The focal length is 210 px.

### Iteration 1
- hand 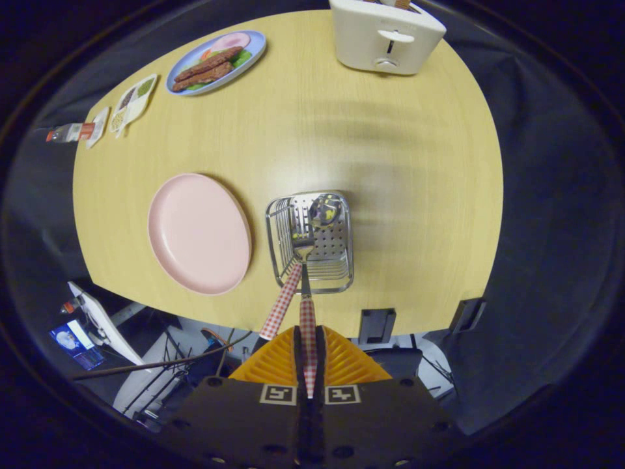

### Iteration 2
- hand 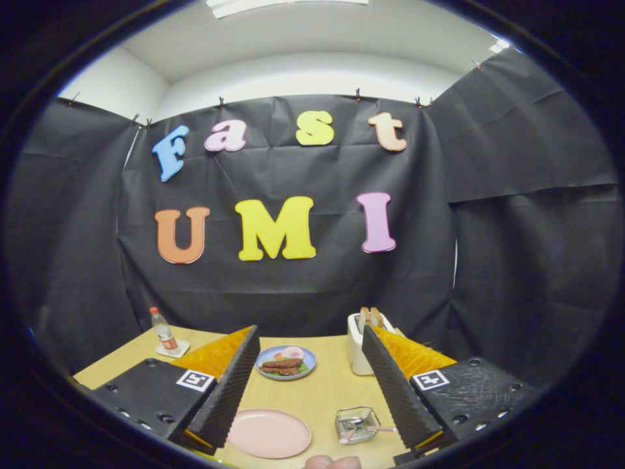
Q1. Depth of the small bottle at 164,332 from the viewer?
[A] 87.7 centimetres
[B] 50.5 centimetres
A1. B

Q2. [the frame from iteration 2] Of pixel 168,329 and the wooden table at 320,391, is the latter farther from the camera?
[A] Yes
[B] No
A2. B

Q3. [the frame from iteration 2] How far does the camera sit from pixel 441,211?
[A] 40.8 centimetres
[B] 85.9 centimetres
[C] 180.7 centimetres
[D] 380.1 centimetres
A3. B

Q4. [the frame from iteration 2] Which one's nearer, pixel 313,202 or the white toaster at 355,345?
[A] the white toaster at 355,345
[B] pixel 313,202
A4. A

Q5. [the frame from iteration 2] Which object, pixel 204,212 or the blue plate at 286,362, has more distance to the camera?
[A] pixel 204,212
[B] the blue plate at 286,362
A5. A

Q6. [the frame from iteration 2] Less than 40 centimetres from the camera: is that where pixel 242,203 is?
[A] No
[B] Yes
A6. A

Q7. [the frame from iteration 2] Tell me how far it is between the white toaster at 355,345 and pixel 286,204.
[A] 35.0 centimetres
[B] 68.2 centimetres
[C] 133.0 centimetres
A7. B

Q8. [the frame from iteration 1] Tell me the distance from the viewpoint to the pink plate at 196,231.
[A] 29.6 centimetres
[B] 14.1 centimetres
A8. A

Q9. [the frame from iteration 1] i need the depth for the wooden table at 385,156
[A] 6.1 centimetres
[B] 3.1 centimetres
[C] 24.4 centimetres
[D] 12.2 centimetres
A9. C

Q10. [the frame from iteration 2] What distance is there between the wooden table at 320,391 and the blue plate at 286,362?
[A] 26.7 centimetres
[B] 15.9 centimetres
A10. B

